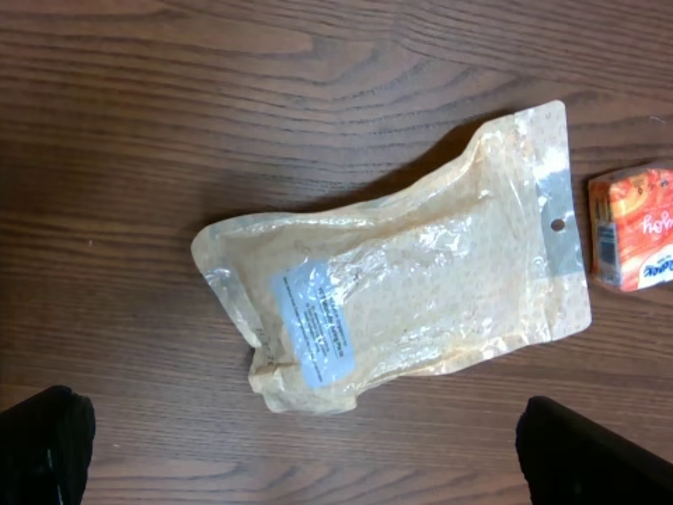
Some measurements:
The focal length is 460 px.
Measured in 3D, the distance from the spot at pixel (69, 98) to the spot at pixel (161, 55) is 0.057 m.
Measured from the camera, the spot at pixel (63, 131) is 0.245 m away.
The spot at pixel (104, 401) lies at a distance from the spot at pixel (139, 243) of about 0.110 m.
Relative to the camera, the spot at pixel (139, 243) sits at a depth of 0.267 m.
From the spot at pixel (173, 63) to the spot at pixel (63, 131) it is 0.073 m.
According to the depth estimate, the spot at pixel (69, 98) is 0.242 m from the camera.
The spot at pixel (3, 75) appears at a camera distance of 0.233 m.
